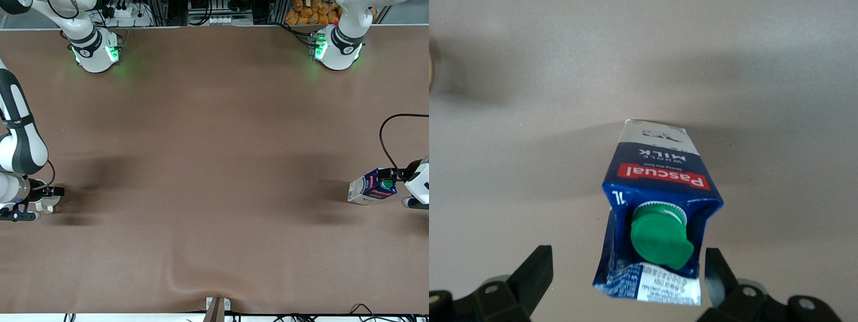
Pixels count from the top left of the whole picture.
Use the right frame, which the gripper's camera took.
Which is nearer in depth, the point at (840,228) or the point at (450,68)? the point at (450,68)
Say which is more distant from the camera: the milk seen at (654,221) or the point at (447,266). the point at (447,266)
Give the depth of the point at (460,133) relative to the camera. Give it in centimetres. 33 cm
From the camera's point of view, is the point at (600,123) or the point at (611,177) farther away? the point at (600,123)
What's the spatial distance between the point at (460,133) and the milk seen at (654,221), in centimetres? 31 cm
camera to the point at (657,79) distance pls
Give it in centimetres. 30 cm
Could you work out the distance between the point at (447,266) and the point at (450,68), in centimetres? 30 cm
